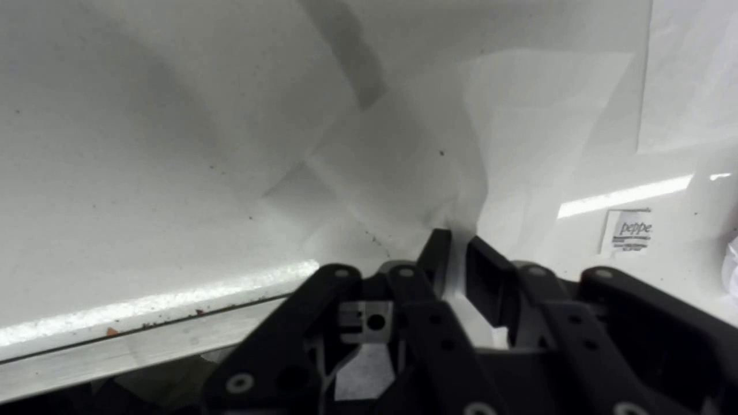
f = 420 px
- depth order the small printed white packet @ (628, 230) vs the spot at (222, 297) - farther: The small printed white packet @ (628, 230)
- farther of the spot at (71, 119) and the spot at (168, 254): The spot at (168, 254)
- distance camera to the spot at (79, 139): 14.6 cm
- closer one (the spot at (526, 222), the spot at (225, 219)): The spot at (225, 219)
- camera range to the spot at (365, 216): 17.9 cm
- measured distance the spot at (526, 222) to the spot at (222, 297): 14.0 cm
